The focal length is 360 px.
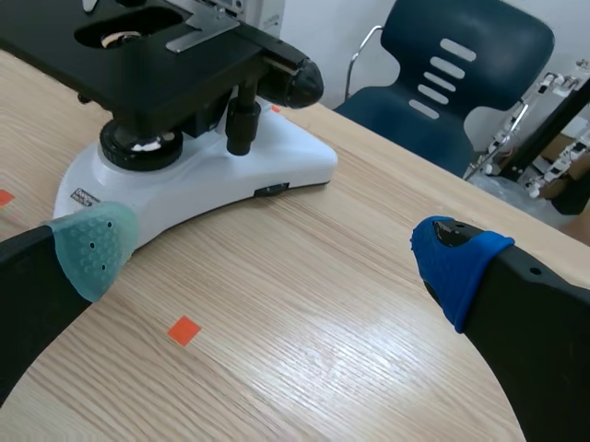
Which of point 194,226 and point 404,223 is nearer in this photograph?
point 194,226

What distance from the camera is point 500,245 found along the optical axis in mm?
87

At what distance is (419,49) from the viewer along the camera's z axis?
3.562 ft

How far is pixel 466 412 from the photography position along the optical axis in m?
0.31

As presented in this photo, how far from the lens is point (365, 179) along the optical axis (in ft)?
1.54

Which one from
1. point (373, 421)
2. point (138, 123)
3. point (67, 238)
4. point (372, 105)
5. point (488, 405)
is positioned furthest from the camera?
point (372, 105)

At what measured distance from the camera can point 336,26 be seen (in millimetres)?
1144

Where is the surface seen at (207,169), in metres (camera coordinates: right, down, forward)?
(-0.083, -0.044, 0.324)

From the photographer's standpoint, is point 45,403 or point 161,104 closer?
point 161,104

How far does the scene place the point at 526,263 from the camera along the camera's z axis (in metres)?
0.08

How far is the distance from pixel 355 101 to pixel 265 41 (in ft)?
3.19

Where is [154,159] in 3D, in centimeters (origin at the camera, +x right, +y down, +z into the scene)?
(-11.6, -4.7, 28.5)

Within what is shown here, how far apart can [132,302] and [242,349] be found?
0.325ft

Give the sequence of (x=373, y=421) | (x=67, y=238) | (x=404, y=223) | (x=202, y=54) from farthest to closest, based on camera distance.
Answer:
(x=404, y=223), (x=373, y=421), (x=202, y=54), (x=67, y=238)

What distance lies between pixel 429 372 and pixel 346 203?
202 mm

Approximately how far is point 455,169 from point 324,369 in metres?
0.93

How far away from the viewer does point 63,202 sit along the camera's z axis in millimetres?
277

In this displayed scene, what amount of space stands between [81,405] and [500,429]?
0.33 metres

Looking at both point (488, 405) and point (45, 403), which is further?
point (488, 405)

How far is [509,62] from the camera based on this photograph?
98.3 cm

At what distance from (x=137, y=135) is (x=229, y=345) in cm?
18.3

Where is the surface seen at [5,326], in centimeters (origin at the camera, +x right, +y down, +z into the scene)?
(-6.2, 2.2, 7.4)

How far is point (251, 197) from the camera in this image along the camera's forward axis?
40.1 centimetres
